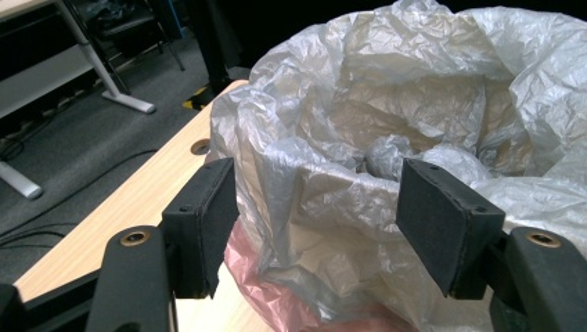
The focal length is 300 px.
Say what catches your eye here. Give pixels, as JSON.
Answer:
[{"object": "table", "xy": [201, 147]}]

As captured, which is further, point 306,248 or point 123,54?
point 123,54

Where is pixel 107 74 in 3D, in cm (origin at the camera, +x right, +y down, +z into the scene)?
(-119.7, -59.3, 191.6)

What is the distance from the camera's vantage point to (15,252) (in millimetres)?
1246

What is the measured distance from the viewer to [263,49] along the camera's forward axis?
5.356ft

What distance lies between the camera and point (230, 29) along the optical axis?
1633 mm

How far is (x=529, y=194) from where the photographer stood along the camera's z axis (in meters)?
0.102

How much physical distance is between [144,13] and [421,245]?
231.1cm

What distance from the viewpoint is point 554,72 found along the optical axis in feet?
0.552

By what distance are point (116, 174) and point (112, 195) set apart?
1123 mm

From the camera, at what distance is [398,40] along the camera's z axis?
0.213m

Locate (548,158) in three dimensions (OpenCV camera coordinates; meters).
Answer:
(0.138, -0.004, 0.161)

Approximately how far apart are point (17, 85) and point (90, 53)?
408mm

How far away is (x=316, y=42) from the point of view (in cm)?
18.5

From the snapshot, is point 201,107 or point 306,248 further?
point 201,107

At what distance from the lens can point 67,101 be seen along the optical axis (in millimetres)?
2042

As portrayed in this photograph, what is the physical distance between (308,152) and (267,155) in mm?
18

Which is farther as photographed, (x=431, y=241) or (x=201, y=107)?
(x=201, y=107)
